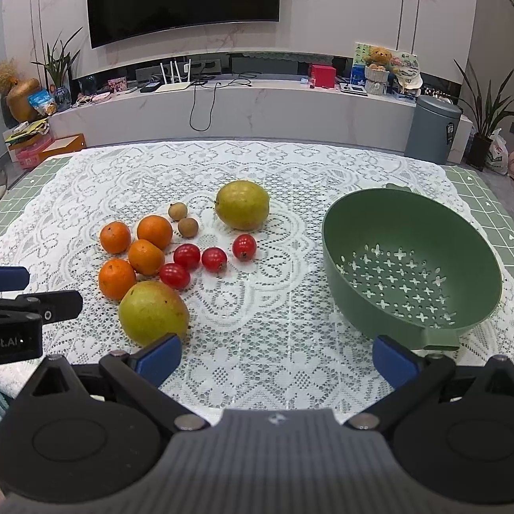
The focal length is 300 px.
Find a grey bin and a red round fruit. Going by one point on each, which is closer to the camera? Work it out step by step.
Grey bin: at (435, 123), depth: about 118.5 cm
Red round fruit: at (186, 254), depth: about 32.7 cm
Compare the depths: 32.7 < 118.5
Closer to the camera: red round fruit
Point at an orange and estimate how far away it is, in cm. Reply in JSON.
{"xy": [116, 277], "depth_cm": 28.7}
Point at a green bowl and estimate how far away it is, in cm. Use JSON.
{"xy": [411, 273], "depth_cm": 34.5}
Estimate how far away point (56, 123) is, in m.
1.451
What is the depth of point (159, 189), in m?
0.464
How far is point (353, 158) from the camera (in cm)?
55.7
